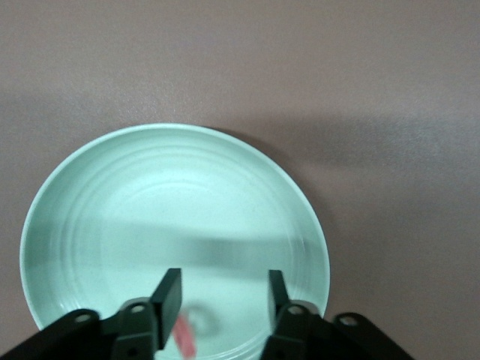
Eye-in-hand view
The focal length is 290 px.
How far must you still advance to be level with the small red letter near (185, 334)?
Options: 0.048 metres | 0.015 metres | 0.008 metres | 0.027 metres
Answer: 0.048 metres
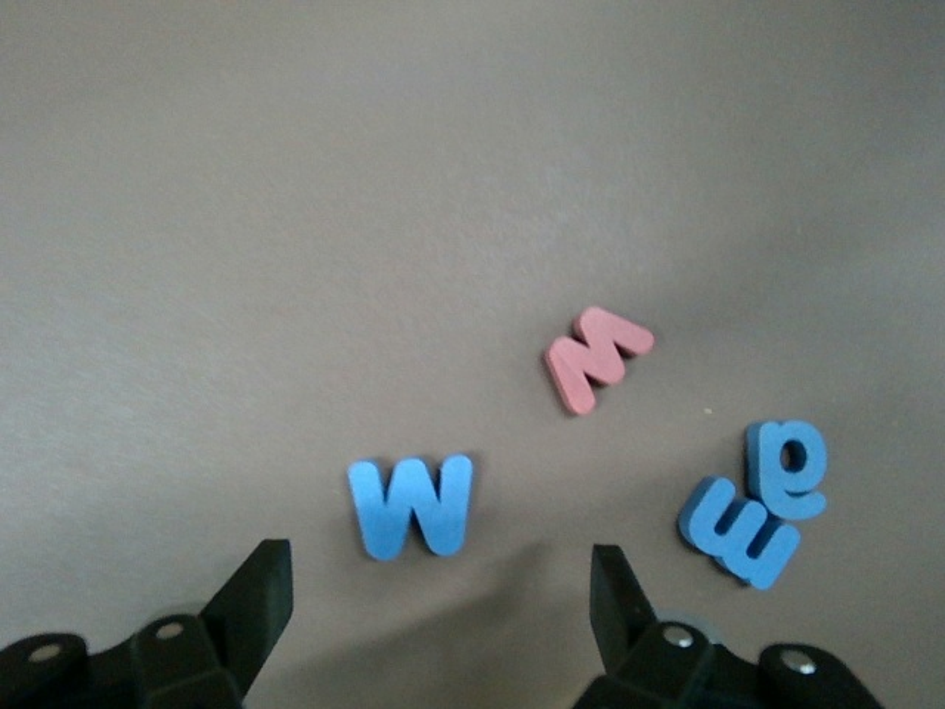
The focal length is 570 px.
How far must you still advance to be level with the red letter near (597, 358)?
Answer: 0.025 metres
